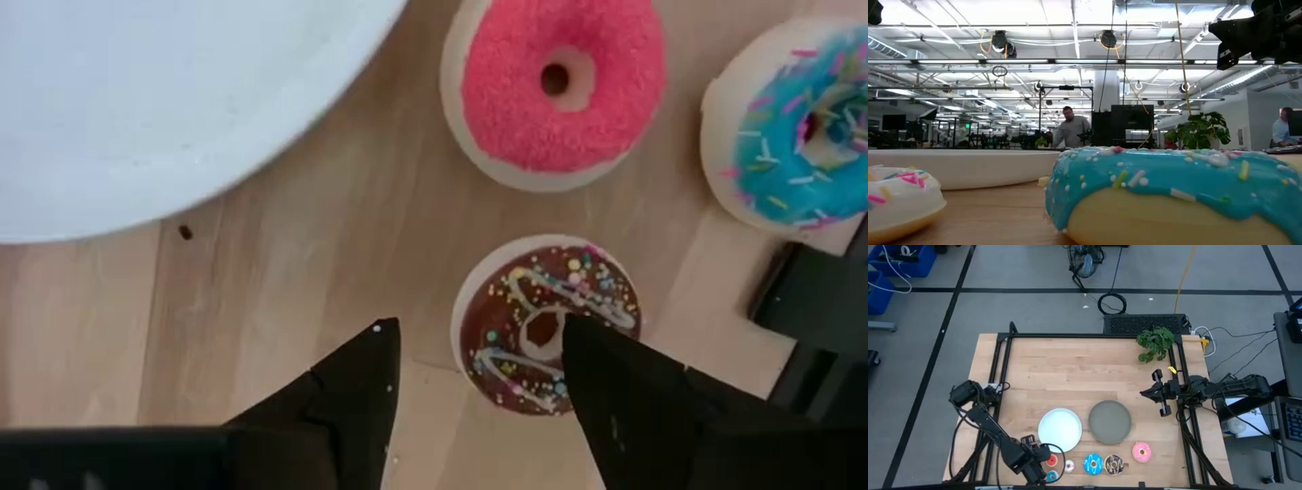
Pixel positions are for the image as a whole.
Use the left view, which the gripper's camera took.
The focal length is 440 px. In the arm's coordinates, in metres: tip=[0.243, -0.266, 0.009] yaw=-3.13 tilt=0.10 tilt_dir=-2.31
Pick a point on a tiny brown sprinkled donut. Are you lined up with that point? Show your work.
Tiny brown sprinkled donut: pixel (545, 324)
Going straight down, the gripper lands at: (477, 325)
Error right in the picture ≈ 0.016 m
Error up in the picture ≈ 0.002 m
Picture right, in the arm's axes = (cos(yaw), sin(yaw)) = (cos(-3.13), sin(-3.13)) = (-1.000, -0.012)
Picture up, in the arm's axes = (-sin(yaw), cos(yaw)) = (0.012, -1.000)
Move = error right × picture right + error up × picture up = 0.016 × (-1.000, -0.012) + 0.002 × (0.012, -1.000) = (-0.016, -0.002) m
New position = tip + move = (0.243, -0.266) + (-0.016, -0.002) = (0.227, -0.268) m
Distance to move = √((-0.016)² + (-0.002)²) = 0.016 m
Lined up (within 0.02 m)? 0.016 < 0.02, so yes
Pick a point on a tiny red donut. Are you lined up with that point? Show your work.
Tiny red donut: pixel (556, 82)
Going straight down, the gripper lands at: (477, 325)
Error right in the picture ≈ 0.018 m
Error up in the picture ≈ 0.058 m
Picture right, in the arm's axes = (cos(yaw), sin(yaw)) = (cos(-3.13), sin(-3.13)) = (-1.000, -0.012)
Picture up, in the arm's axes = (-sin(yaw), cos(yaw)) = (0.012, -1.000)
Move = error right × picture right + error up × picture up = 0.018 × (-1.000, -0.012) + 0.058 × (0.012, -1.000) = (-0.017, -0.058) m
New position = tip + move = (0.243, -0.266) + (-0.017, -0.058) = (0.226, -0.324) m
Distance to move = √((-0.017)² + (-0.058)²) = 0.060 m
Lined up (within 0.02 m)? 0.060 ≥ 0.02, so no
